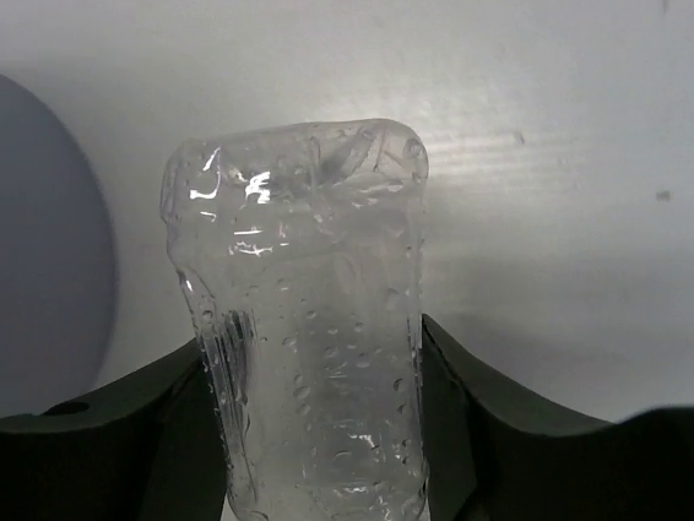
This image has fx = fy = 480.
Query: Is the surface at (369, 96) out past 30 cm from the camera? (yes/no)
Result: no
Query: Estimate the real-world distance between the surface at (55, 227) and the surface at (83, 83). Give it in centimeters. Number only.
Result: 6.1
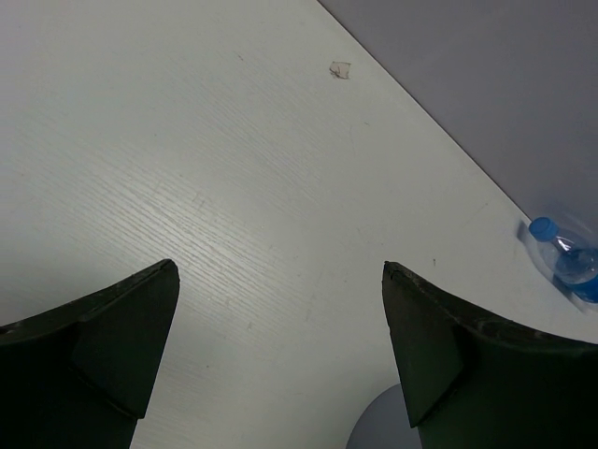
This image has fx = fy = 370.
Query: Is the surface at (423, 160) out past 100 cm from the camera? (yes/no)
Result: no
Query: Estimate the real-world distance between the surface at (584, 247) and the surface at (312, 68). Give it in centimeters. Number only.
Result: 50.6
